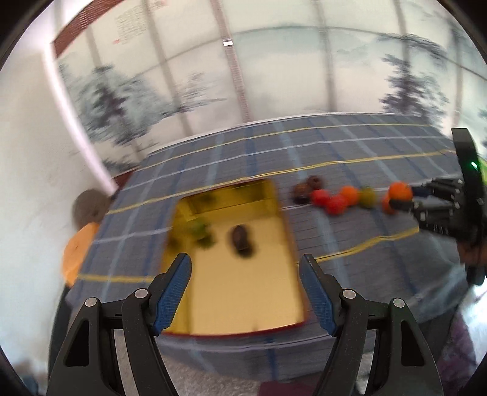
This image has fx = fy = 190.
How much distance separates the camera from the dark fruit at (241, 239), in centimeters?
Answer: 26.4 centimeters
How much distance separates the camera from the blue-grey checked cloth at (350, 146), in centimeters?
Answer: 42.0 centimeters
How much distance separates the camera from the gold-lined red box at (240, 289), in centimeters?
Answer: 23.7 centimeters
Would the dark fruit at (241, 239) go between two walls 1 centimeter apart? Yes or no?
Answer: no
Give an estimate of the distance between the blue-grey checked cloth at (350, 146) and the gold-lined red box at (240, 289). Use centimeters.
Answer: 43.3 centimeters
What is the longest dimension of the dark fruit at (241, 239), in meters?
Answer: 0.050 meters
